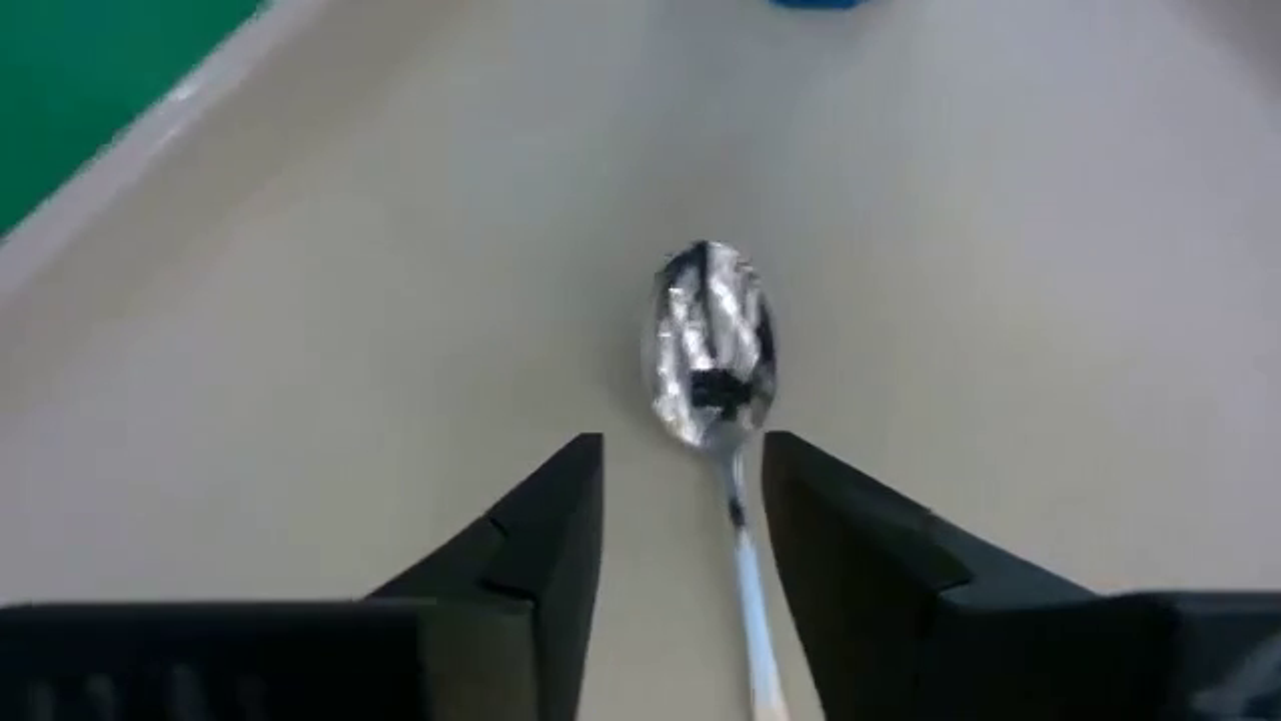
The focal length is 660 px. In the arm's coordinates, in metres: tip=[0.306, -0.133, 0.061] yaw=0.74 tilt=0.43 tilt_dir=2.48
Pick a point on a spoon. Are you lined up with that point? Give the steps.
Spoon: pixel (705, 369)
Spot straight below the gripper: (697, 447)
Error right in the picture ≈ 0.002 m
Error up in the picture ≈ 0.020 m
Picture right, in the arm's axes = (cos(yaw), sin(yaw)) = (cos(0.74), sin(0.74)) = (0.738, 0.674)
Picture up, in the arm's axes = (-sin(yaw), cos(yaw)) = (-0.674, 0.738)
Move = error right · picture right + error up · picture up = 0.002 · (0.738, 0.674) + 0.020 · (-0.674, 0.738) = (-0.012, 0.016) m
Goal = tip + move = (0.306, -0.133) + (-0.012, 0.016) = (0.294, -0.117) m
Distance to move = √((-0.012)² + 0.016²) = 0.02000 m
Lined up (within 0.02 m)? 0.02000 ≥ 0.02, so no
